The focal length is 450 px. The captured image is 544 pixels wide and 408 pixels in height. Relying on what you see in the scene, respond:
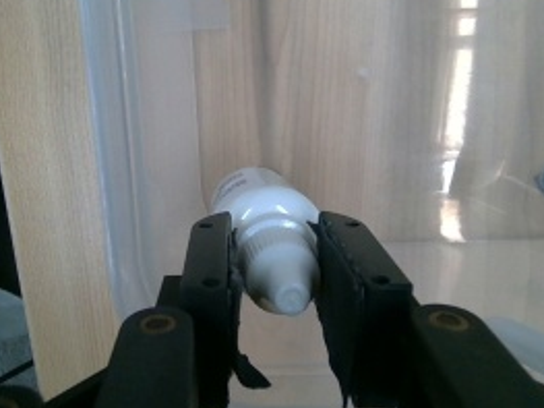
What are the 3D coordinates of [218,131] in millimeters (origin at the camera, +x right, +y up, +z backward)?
(-23, 30, -189)

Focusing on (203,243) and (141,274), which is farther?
(141,274)

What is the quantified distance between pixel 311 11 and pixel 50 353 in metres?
0.196

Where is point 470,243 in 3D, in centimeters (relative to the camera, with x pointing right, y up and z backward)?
(8.7, -1.7, -20.3)

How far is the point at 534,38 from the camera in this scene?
18.4cm

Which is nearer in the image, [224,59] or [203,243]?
[203,243]

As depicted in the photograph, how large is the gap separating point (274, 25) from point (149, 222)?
9.7 centimetres

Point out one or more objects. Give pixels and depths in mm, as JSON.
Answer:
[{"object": "small white bottle", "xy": [267, 212], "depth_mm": 110}]

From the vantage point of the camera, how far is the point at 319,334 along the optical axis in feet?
0.697

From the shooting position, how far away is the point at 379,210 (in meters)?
0.199

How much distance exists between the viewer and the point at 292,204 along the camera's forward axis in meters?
0.114

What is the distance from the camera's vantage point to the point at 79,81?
0.182m

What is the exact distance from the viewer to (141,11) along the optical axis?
17.6 cm

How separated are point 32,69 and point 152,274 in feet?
0.332

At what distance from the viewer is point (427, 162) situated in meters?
0.194

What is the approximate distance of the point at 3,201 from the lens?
25.3 cm

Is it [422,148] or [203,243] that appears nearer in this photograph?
[203,243]

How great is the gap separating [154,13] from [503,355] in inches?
6.63
